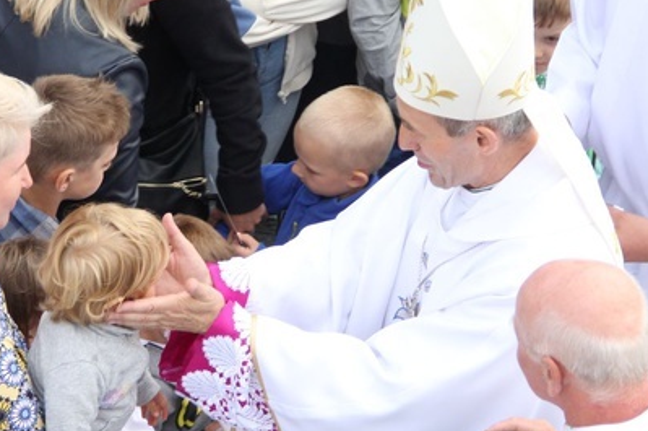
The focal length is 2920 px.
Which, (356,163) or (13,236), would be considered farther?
(356,163)

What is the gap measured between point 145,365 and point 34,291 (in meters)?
0.40

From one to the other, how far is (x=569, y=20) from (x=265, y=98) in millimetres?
1326

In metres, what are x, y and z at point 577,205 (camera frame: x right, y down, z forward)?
(0.57, -0.02, 6.53)

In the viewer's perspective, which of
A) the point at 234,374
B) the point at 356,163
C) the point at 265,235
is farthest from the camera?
the point at 265,235

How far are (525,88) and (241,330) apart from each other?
0.83 m

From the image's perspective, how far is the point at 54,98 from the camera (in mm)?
7183

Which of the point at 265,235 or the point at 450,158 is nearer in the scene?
the point at 450,158

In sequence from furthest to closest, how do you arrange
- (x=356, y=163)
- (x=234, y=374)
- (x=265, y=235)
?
(x=265, y=235) → (x=356, y=163) → (x=234, y=374)

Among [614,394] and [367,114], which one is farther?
[367,114]

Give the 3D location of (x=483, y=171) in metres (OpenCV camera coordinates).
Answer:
(0.36, -0.10, 6.53)

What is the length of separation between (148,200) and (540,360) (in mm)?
3920

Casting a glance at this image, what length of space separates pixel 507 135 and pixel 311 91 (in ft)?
15.7

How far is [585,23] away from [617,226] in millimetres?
992

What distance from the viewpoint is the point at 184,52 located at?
28.3 ft

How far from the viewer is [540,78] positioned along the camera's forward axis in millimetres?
9783

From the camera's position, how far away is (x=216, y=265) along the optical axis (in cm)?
709

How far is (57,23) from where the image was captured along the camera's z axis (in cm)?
777

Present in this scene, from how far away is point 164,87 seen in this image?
8.84 m

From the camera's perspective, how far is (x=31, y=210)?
732cm

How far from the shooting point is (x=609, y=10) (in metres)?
8.35

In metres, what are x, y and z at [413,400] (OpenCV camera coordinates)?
(0.19, 0.40, 6.34)

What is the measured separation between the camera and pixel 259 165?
928 centimetres
